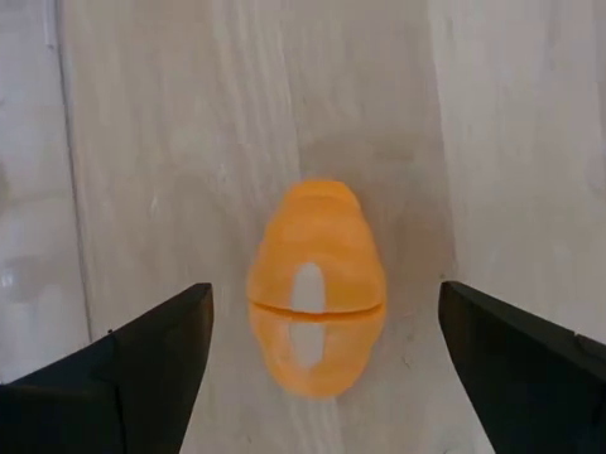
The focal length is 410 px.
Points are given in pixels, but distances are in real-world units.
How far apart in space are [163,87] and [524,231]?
0.429ft

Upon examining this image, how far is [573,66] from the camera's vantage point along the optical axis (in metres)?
0.127

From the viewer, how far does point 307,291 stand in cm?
11.0

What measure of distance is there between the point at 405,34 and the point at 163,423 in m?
0.127

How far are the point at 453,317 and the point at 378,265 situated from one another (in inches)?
1.21

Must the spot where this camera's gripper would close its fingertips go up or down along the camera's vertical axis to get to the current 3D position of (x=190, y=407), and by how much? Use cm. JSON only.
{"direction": "down", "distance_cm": 2.0}

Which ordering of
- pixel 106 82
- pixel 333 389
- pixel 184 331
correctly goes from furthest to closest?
pixel 106 82, pixel 333 389, pixel 184 331

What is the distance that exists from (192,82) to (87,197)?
5.8cm

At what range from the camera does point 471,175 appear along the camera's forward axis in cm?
13.4

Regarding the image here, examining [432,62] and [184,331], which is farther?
[432,62]

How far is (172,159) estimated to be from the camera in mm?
144

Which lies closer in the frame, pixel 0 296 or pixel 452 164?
pixel 452 164

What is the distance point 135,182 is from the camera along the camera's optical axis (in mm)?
147

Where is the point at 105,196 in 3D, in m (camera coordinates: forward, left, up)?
(0.149, 0.074, 0.011)

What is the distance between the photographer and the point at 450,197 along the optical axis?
0.136m

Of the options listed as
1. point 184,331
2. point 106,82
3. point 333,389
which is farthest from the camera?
point 106,82

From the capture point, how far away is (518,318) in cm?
8.2

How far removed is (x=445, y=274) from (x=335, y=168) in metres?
0.051

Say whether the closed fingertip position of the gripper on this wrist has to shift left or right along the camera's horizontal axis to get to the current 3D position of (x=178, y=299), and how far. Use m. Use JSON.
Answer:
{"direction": "left", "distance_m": 0.034}

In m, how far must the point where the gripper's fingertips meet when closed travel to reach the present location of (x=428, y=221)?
0.050

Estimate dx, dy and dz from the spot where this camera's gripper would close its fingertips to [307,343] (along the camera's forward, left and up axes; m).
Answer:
(0.003, 0.005, -0.013)

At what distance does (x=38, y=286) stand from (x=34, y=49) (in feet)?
0.295

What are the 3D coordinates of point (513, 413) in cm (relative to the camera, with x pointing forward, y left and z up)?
(7.8, -3.9, -3.5)

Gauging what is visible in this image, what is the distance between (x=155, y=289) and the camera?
0.496 feet

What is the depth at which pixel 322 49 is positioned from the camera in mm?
134

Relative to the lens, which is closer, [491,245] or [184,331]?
[184,331]

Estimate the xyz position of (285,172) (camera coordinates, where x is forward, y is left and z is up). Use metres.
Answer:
(0.140, 0.006, 0.019)
